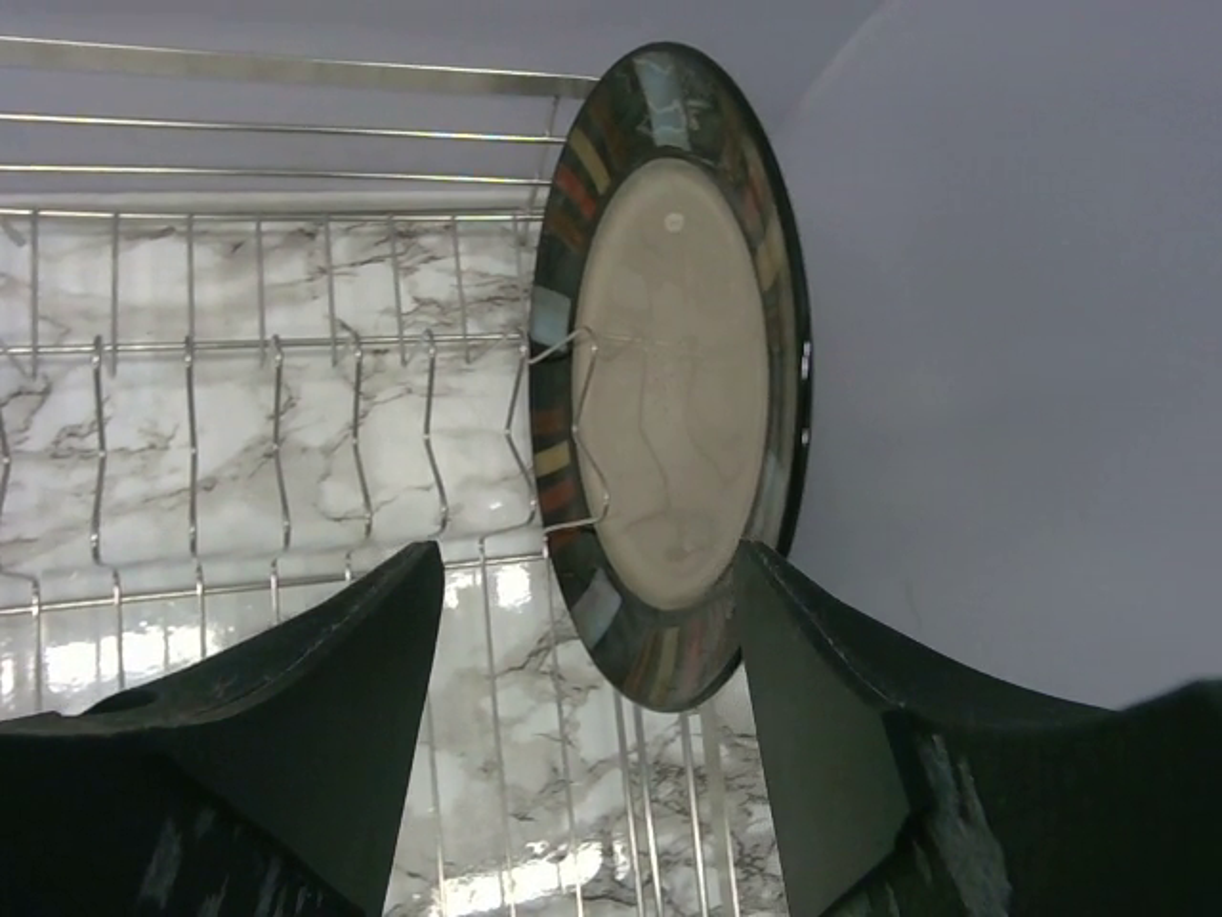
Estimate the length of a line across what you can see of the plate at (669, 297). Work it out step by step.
True size ≈ 20.2 cm
Opposite edges: (664, 44), (677, 709)
Apparent size = sqrt((677 - 664)^2 + (709 - 44)^2) = 665 px
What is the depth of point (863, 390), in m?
0.367
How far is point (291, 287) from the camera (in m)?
0.367
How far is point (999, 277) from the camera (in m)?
0.281
